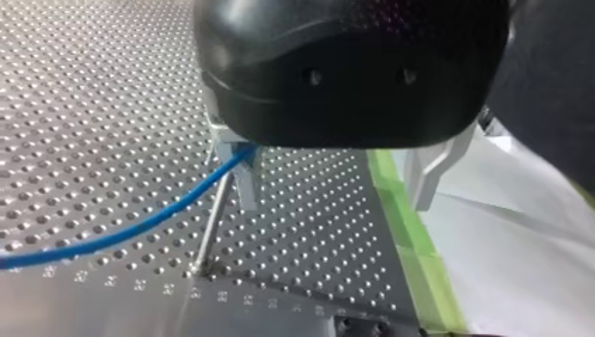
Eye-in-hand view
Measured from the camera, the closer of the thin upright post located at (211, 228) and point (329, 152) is the thin upright post located at (211, 228).
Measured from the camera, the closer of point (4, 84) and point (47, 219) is point (47, 219).
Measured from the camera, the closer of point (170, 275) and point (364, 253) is point (170, 275).
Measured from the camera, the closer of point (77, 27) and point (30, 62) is point (30, 62).
